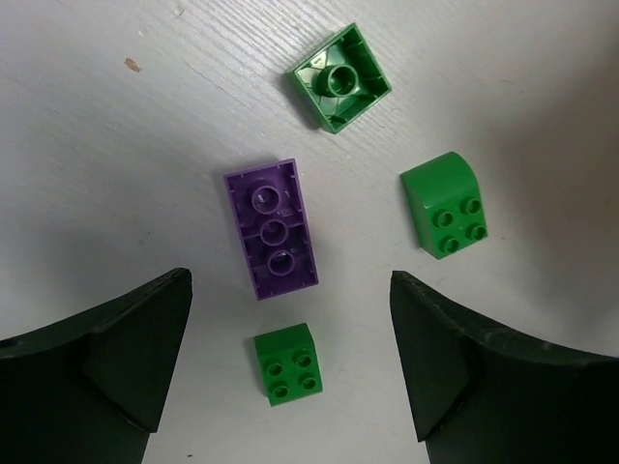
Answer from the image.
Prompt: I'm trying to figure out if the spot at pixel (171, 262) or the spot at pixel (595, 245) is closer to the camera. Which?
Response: the spot at pixel (171, 262)

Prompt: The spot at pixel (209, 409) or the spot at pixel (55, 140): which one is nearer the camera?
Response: the spot at pixel (55, 140)

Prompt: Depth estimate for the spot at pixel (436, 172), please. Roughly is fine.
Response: about 8 inches

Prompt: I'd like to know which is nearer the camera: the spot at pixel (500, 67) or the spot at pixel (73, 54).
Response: the spot at pixel (73, 54)

